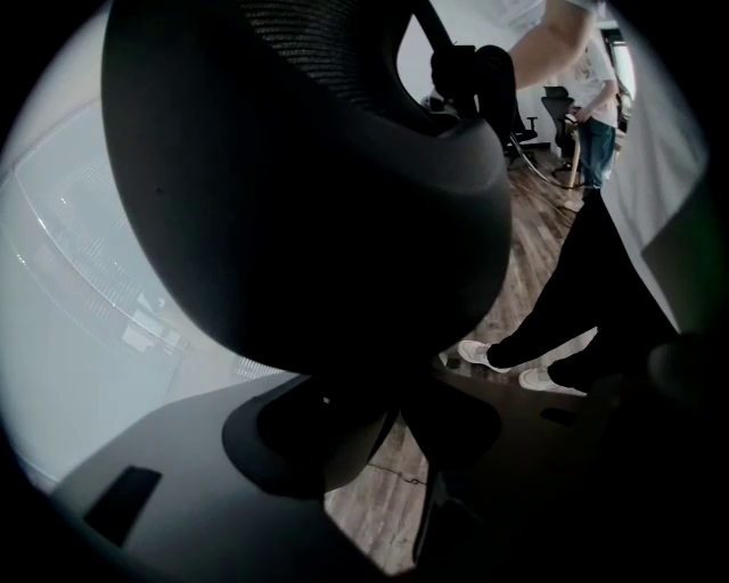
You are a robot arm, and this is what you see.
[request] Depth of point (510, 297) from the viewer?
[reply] about 92.7 cm
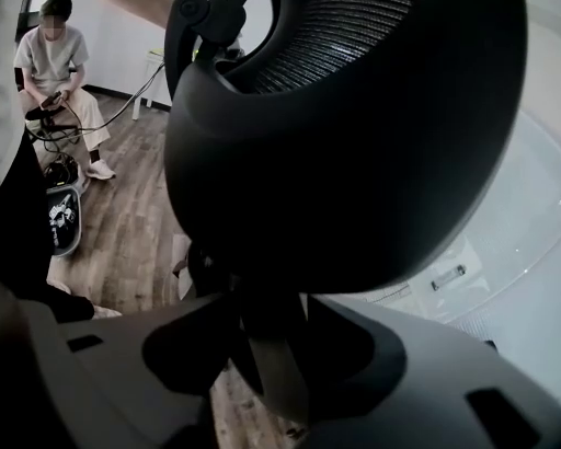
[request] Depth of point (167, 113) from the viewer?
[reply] about 186.1 cm
